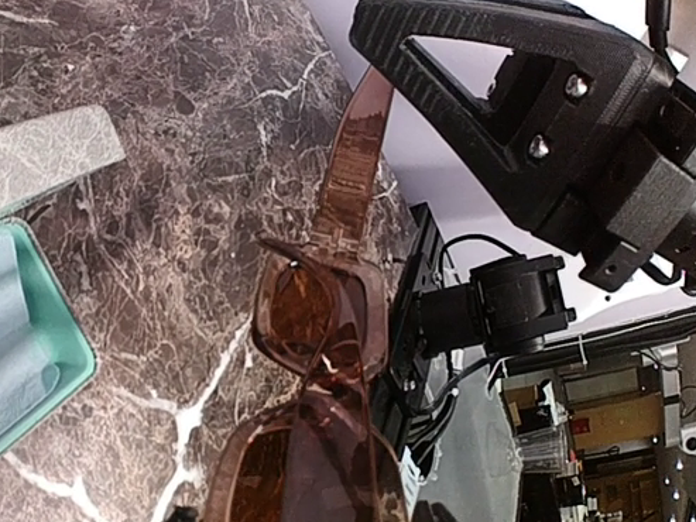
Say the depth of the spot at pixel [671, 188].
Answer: 10.9 centimeters.
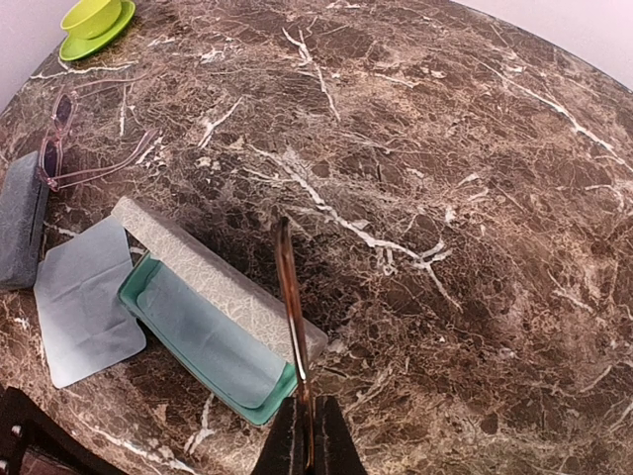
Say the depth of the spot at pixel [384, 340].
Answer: 23.4 centimeters.
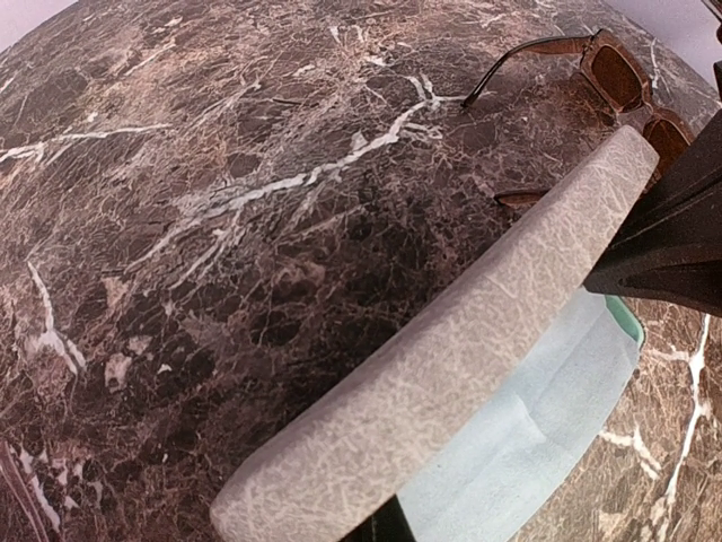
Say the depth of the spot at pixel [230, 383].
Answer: 13.9 centimeters.
